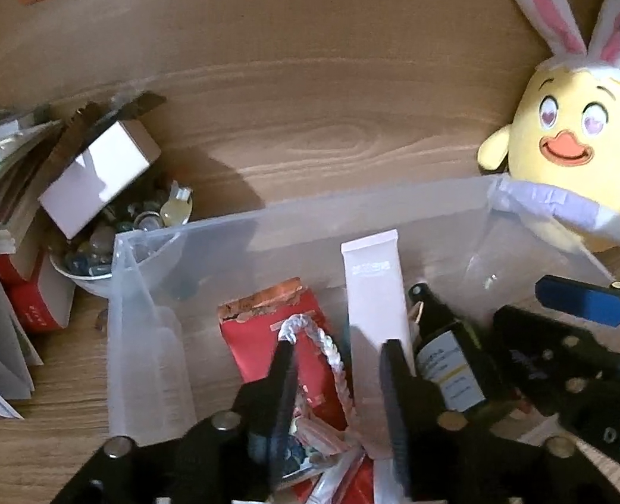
Seen from the camera, which is farther off, point (574, 410) or point (146, 68)? Answer in JSON. Answer: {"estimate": "point (146, 68)"}
Depth of point (251, 112) from the viewer? (in inches) Roughly is fine. Answer in JSON. Answer: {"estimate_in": 10}
Determine the distance from point (574, 410) to point (604, 5). (in inches) Roughly is fine. Answer in JSON. Answer: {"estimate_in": 14}
